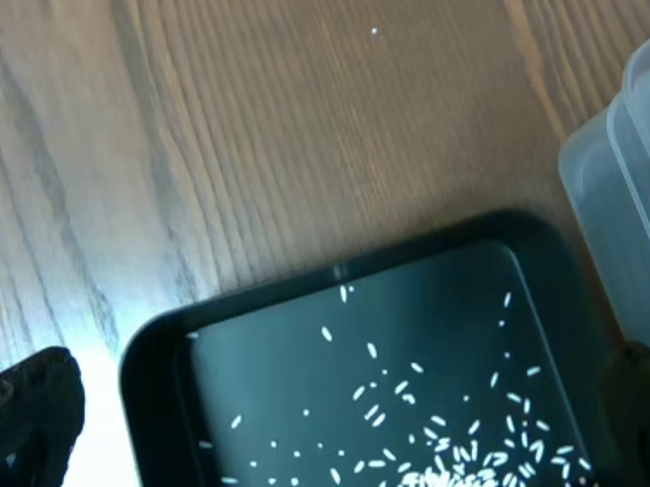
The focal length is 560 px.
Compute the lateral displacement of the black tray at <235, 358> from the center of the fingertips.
About 4.6 cm to the left.

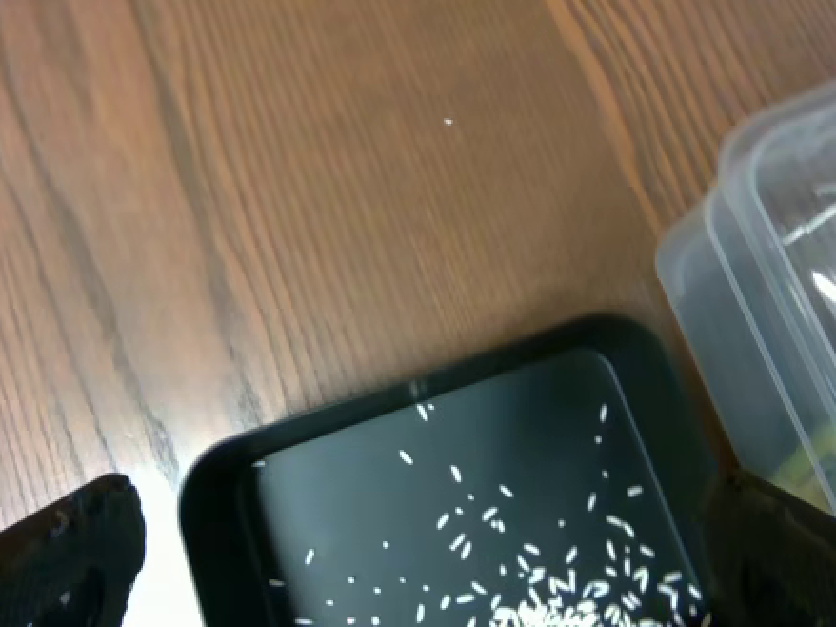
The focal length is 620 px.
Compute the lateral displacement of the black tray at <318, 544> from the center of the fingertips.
About 4.0 cm to the left.

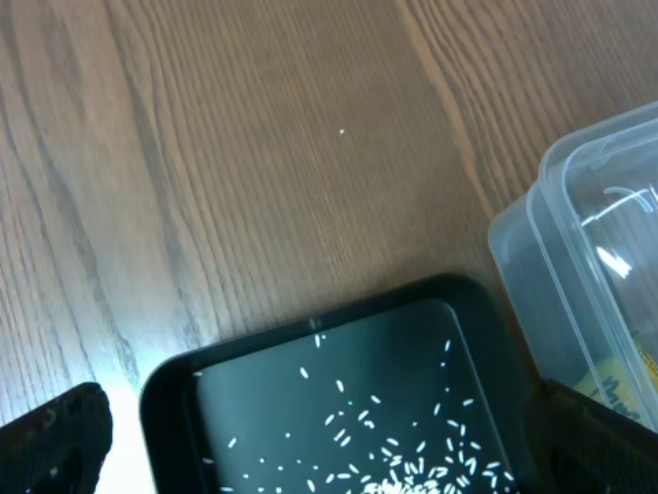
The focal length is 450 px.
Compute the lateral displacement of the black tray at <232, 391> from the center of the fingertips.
About 4.6 cm to the left.

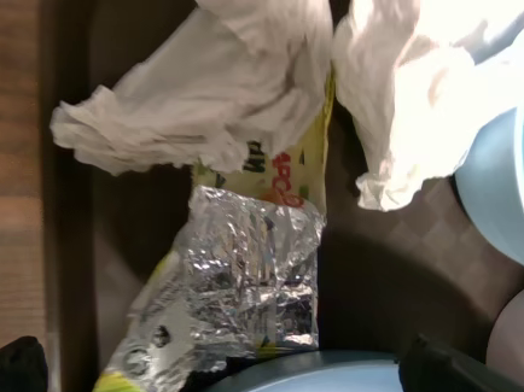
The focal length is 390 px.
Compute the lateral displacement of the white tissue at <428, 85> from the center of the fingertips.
About 6.4 cm to the right.

